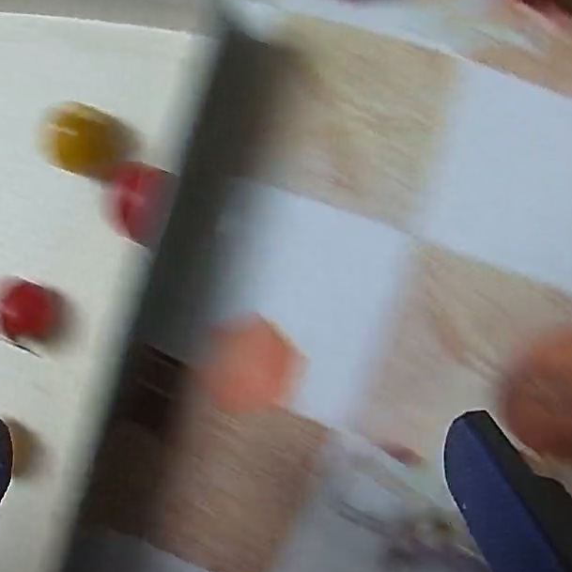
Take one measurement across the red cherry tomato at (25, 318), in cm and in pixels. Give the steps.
True size ≈ 1.9 cm
Opposite edges: (25, 280), (25, 339)
Size in the image = 339 − 280 = 59 px
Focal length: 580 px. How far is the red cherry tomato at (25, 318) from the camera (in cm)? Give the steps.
Depth = focal length × true size ÷ size in the image = 580 × 1.9 ÷ 59 = 18.7 cm
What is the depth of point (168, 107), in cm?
19.3
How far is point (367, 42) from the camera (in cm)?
18.2
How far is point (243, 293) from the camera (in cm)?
18.3
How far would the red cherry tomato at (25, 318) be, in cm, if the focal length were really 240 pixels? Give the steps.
Depth = focal length × true size ÷ size in the image = 240 × 1.9 ÷ 59 = 7.7 cm
